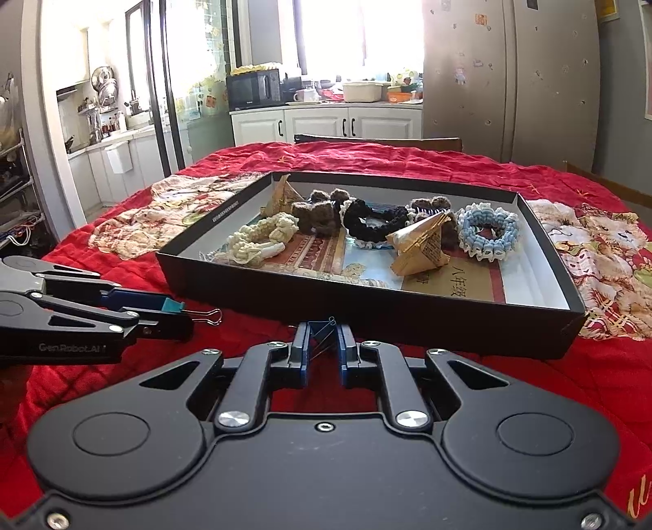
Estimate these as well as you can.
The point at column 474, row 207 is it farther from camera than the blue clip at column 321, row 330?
Yes.
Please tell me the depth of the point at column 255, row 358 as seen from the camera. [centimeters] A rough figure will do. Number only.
8
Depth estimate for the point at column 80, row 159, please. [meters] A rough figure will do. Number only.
2.57
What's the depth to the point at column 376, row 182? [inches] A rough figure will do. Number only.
14
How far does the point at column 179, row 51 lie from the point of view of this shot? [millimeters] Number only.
1551
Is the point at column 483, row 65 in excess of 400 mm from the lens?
Yes.
